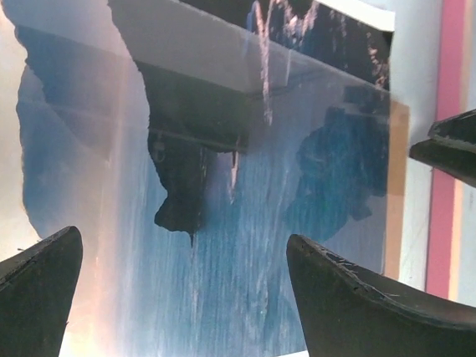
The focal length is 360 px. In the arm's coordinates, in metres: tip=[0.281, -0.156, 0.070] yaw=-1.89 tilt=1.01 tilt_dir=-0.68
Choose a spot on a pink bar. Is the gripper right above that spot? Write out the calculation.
Pink bar: pixel (456, 18)
Spot straight below the gripper: (131, 237)
Offset right in the image ~ 0.351 m
Offset up in the image ~ 0.212 m
Image right, in the arm's axes = (cos(yaw), sin(yaw)) = (cos(-1.89), sin(-1.89)) = (-0.314, -0.949)
Image up, in the arm's axes = (-sin(yaw), cos(yaw)) = (0.949, -0.314)
Move = offset right * image right + offset up * image up = 0.351 * (-0.314, -0.949) + 0.212 * (0.949, -0.314) = (0.091, -0.400) m
Target = tip + move = (0.281, -0.156) + (0.091, -0.400) = (0.372, -0.556) m
Distance to move = sqrt(0.091**2 + (-0.400)**2) = 0.410 m
Lined up (within 0.02 m)? 0.410 >= 0.02, so no
